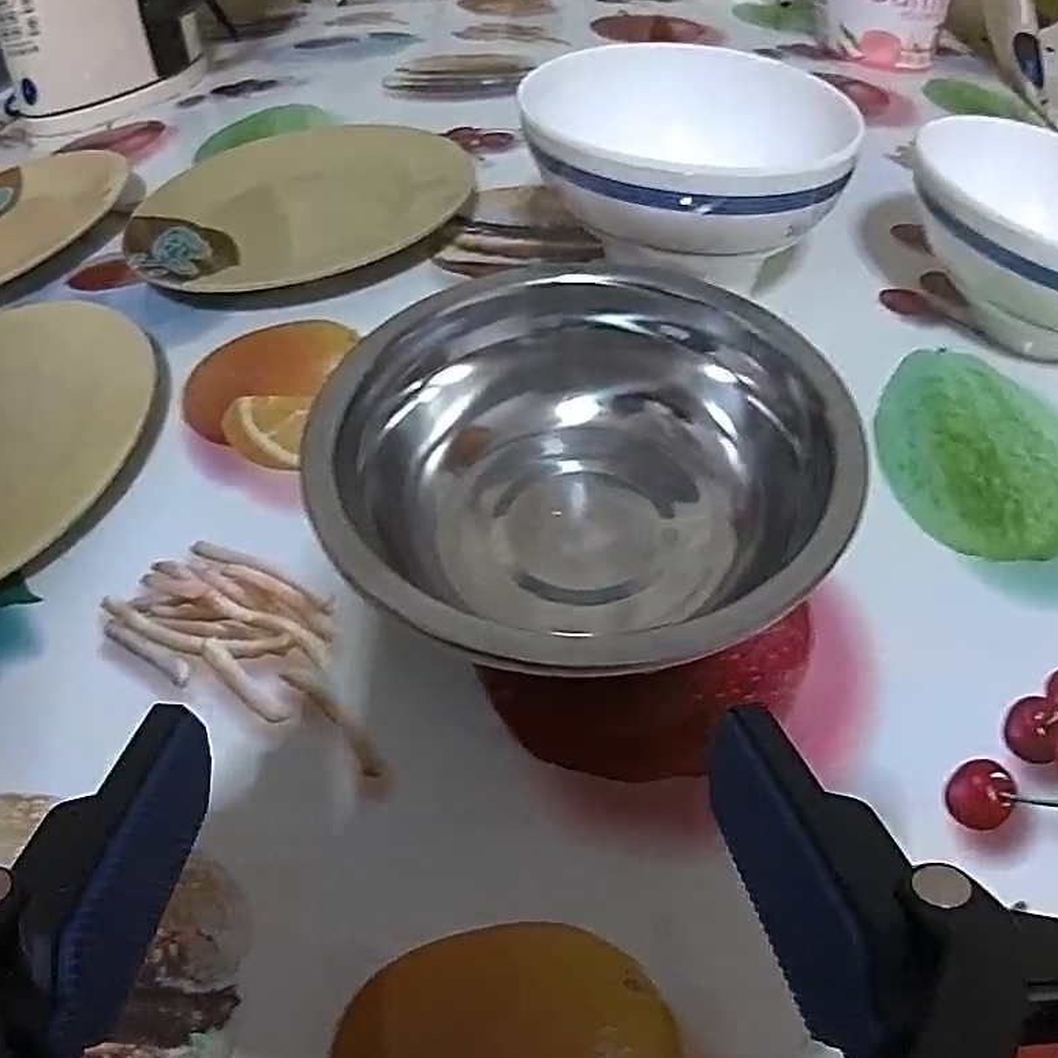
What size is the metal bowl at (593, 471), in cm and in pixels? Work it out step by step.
True size ≈ 12.7 cm
Edge pixels: (302, 470), (867, 470)
Apparent size = 867 − 302 = 565 px
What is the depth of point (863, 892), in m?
0.069
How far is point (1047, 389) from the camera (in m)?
0.231
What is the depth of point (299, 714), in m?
0.187
